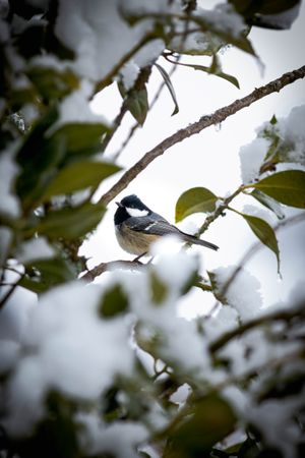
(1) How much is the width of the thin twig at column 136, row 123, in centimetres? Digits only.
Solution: 0.4
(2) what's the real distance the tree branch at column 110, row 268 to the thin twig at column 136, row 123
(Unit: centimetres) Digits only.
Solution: 20.7
